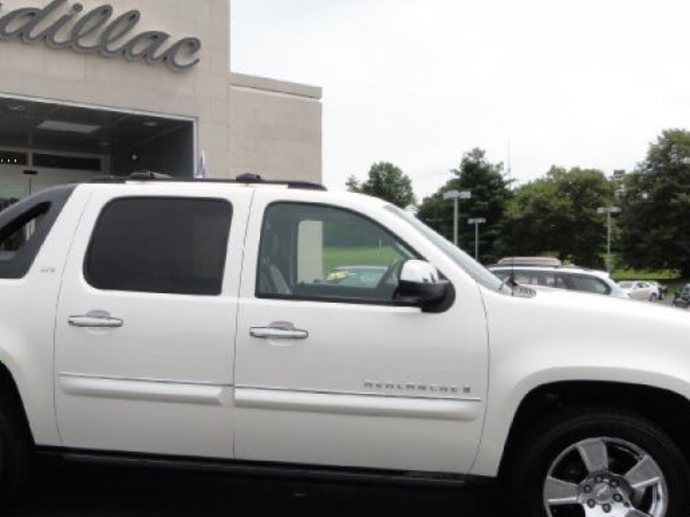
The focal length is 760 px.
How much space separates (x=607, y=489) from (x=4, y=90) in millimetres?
12330

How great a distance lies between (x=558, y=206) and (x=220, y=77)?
67.1 meters

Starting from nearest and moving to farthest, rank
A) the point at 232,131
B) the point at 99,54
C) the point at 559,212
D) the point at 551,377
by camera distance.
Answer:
the point at 551,377, the point at 99,54, the point at 232,131, the point at 559,212

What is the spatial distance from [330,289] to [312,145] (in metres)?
16.1

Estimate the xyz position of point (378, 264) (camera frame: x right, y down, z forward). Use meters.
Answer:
(0.18, 0.03, 4.17)

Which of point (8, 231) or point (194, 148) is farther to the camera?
point (194, 148)

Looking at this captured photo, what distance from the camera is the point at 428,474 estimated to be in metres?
3.91

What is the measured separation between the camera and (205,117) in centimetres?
1553

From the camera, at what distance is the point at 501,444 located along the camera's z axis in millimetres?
3845

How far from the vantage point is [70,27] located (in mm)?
13459

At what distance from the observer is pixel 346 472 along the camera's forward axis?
3.91 metres

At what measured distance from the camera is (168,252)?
4105 mm

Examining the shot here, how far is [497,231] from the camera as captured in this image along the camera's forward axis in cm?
8151

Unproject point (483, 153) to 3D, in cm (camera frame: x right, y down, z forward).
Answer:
(1409, -1080, 8108)

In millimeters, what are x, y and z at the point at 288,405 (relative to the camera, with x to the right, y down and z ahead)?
(-286, 744, 3826)

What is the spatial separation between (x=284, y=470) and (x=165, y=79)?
40.7 feet

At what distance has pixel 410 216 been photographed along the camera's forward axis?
177 inches

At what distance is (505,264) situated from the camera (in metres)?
15.2

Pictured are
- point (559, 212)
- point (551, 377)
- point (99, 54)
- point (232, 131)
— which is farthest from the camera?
point (559, 212)

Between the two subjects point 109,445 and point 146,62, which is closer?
point 109,445

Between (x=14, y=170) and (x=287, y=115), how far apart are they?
22.5 feet

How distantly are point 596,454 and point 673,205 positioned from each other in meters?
63.8

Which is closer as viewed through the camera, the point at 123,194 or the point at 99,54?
the point at 123,194
